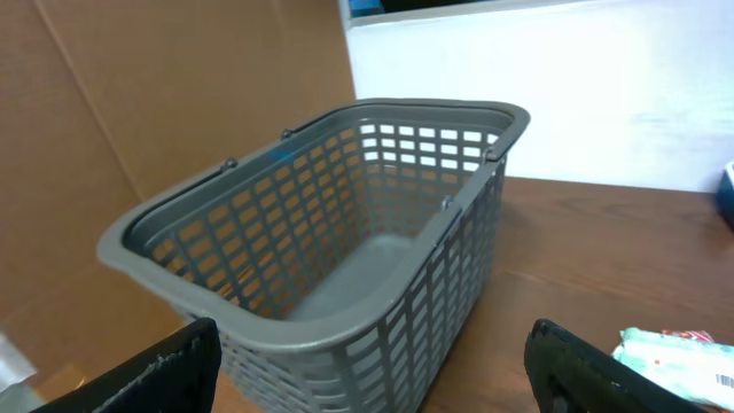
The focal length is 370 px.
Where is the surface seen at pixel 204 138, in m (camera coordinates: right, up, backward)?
(-0.260, 0.108, -0.586)

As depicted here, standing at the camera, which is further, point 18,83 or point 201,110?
point 201,110

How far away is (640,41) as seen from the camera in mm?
650

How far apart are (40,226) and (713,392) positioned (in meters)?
0.742

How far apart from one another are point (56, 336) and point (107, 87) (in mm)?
309

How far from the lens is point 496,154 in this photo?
0.363m

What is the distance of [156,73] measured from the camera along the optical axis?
0.507 metres

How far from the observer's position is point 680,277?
1.787ft

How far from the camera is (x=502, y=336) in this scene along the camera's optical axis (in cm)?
50.9

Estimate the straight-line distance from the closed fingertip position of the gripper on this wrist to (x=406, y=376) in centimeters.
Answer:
27.0

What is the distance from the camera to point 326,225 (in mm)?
591

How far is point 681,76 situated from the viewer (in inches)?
25.46

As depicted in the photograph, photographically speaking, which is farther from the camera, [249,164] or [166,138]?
[166,138]

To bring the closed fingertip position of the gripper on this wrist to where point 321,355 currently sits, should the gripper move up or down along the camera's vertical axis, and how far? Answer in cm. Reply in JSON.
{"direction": "down", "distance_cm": 5.9}

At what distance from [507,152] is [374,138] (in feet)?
0.875

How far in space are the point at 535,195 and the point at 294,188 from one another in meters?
0.535

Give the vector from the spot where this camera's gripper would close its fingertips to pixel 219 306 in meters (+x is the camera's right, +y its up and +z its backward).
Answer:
(-0.092, -0.028, -0.134)

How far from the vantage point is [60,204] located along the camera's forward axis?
429mm

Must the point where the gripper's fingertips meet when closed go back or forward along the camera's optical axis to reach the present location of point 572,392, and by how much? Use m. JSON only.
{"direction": "back", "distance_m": 0.019}

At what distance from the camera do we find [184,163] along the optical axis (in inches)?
22.04

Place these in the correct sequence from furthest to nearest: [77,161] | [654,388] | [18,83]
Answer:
1. [77,161]
2. [18,83]
3. [654,388]

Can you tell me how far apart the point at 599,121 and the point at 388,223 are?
476mm

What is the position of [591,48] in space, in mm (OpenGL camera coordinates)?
(414, 295, -688)

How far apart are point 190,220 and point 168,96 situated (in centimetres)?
23.5

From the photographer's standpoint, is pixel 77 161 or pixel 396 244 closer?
pixel 77 161

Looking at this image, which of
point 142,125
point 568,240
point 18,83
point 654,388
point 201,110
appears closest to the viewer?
point 654,388

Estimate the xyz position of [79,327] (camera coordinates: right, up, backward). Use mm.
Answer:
(-366, -153, -466)
